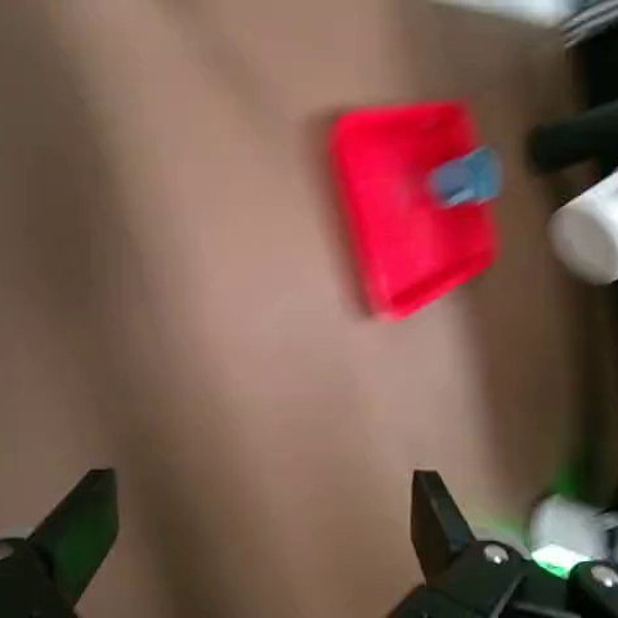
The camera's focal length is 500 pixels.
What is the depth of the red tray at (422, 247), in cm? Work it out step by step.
True span ≈ 26.3 cm
Edge pixels: (396, 108), (438, 297)
Apparent span = sqrt((438 - 396)^2 + (297 - 108)^2) = 194 px
Distance = focal length * true span / apparent span = 500 * 26.3 / 194 = 67.8 cm
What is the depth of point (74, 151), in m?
0.402
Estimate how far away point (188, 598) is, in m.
0.445
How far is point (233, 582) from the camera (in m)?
0.477
